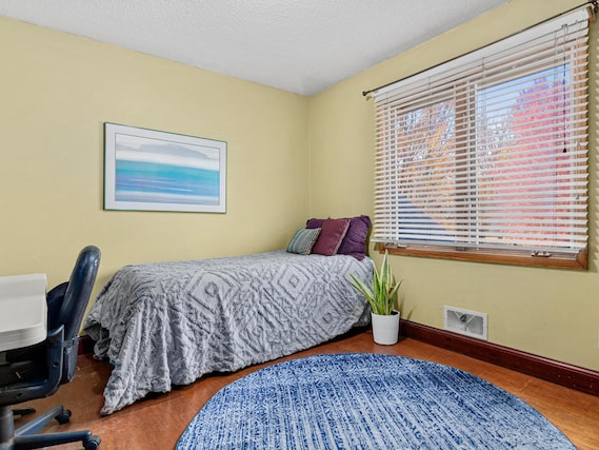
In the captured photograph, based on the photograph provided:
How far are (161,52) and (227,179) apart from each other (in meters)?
1.25

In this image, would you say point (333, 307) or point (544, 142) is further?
point (333, 307)

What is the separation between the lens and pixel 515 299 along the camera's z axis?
237cm

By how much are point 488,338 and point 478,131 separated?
1525 millimetres

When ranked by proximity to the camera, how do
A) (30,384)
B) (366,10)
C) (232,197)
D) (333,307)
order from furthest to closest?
(232,197), (333,307), (366,10), (30,384)

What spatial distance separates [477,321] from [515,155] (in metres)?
1.24

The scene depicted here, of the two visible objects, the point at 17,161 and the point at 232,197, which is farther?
the point at 232,197

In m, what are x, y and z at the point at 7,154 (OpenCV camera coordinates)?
(-2.07, -0.50, 2.58)

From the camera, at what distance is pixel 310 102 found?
422 cm

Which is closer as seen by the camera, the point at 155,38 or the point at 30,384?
the point at 30,384

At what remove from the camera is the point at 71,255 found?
280 centimetres

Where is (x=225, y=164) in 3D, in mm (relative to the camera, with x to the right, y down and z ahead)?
(-737, -603, 3562)

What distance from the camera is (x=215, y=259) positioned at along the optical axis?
3.23 meters

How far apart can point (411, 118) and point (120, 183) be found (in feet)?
8.33

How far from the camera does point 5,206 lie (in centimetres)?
257

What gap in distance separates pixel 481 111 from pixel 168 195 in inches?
105

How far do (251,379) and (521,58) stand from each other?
9.11 feet

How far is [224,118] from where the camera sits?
11.7ft

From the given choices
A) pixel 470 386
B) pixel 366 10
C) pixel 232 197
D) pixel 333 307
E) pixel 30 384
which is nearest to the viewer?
pixel 30 384

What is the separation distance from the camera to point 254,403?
6.43 ft

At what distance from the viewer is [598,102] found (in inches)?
78.5

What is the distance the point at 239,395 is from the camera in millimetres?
2056

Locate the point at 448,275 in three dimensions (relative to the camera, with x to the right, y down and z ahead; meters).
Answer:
(1.20, 0.41, 2.77)
